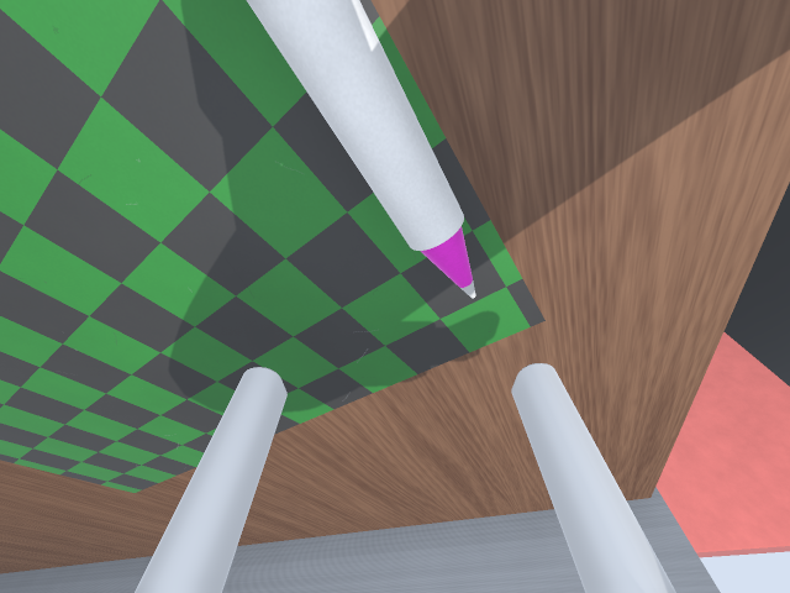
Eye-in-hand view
> is the spot at column 611, row 388 on the gripper's right side
yes
> Left of the end effector or right of it, where's the spot at column 615, row 237?
right
> At what distance from the camera does the spot at column 211, row 358 appear? No need to be exact. Say it as you would aloud.
six inches
> What's the distance from the claw tips to the marker? No need to be exact. Say it as you would aloud.
three inches
